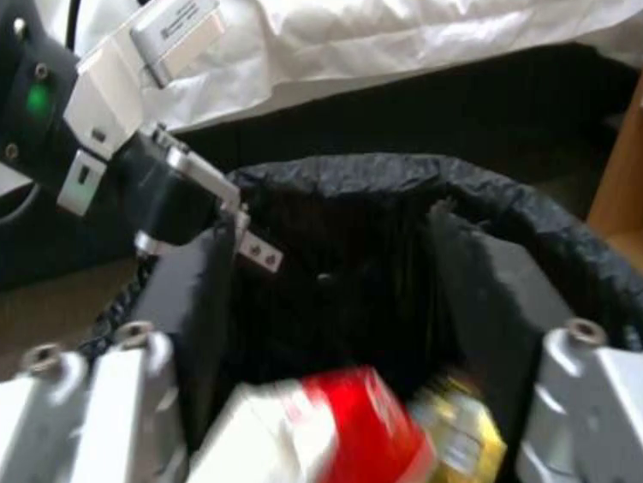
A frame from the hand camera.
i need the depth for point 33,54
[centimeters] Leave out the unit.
19.6
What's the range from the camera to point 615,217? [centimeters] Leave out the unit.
79.0
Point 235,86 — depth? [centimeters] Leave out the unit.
45.5
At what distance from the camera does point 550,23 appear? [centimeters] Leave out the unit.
56.9
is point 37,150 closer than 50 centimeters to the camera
yes
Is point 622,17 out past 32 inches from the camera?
no
